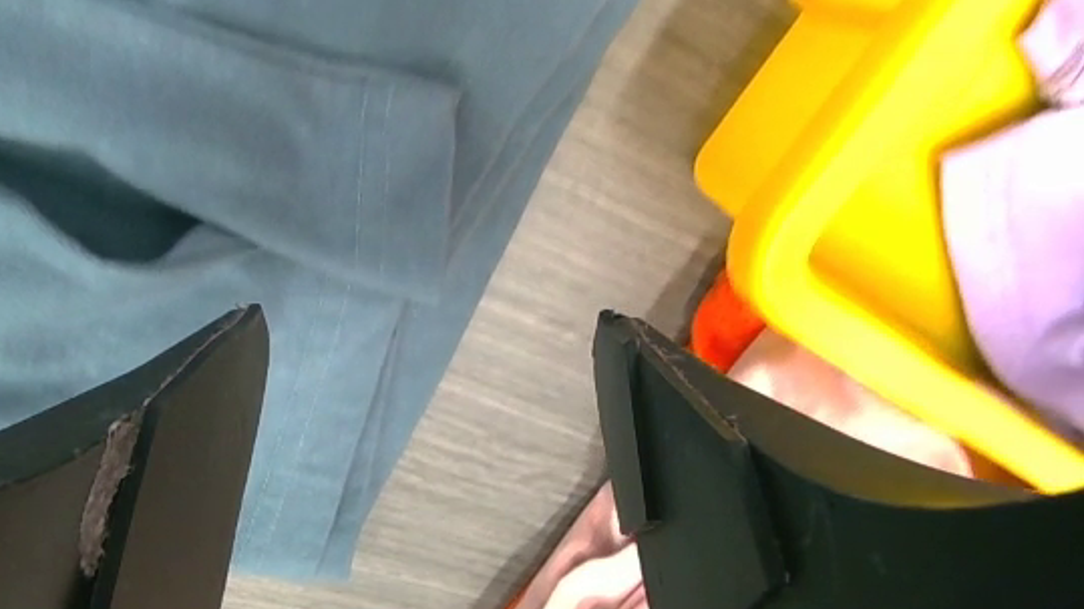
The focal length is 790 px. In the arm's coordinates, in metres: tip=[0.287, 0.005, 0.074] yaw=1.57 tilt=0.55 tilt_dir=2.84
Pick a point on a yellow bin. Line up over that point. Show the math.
Yellow bin: pixel (897, 67)
Going straight down, the gripper lands at: (401, 243)
Offset right in the image ≈ 0.085 m
Offset up in the image ≈ 0.049 m
Image right, in the arm's axes = (cos(yaw), sin(yaw)) = (cos(1.57), sin(1.57)) = (0.001, 1.000)
Image up, in the arm's axes = (-sin(yaw), cos(yaw)) = (-1.000, 0.001)
Move = offset right × image right + offset up × image up = 0.085 × (0.001, 1.000) + 0.049 × (-1.000, 0.001) = (-0.049, 0.085) m
Goal = tip + move = (0.287, 0.005) + (-0.049, 0.085) = (0.238, 0.090) m
Length of the move = √((-0.049)² + 0.085²) = 0.098 m
Lined up to begin with (within 0.02 m)? 0.098 ≥ 0.02, so no
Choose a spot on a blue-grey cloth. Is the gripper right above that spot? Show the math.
Blue-grey cloth: pixel (188, 37)
Going straight down, the gripper lands at: (401, 243)
Offset right in the image ≈ -0.047 m
Offset up in the image ≈ 0.049 m
Image right, in the arm's axes = (cos(yaw), sin(yaw)) = (cos(1.57), sin(1.57)) = (0.001, 1.000)
Image up, in the arm's axes = (-sin(yaw), cos(yaw)) = (-1.000, 0.001)
Move = offset right × image right + offset up × image up = -0.047 × (0.001, 1.000) + 0.049 × (-1.000, 0.001) = (-0.049, -0.047) m
Goal = tip + move = (0.287, 0.005) + (-0.049, -0.047) = (0.238, -0.042) m
Length of the move = √((-0.049)² + (-0.047)²) = 0.068 m
Lined up (within 0.02 m)? 0.068 ≥ 0.02, so no
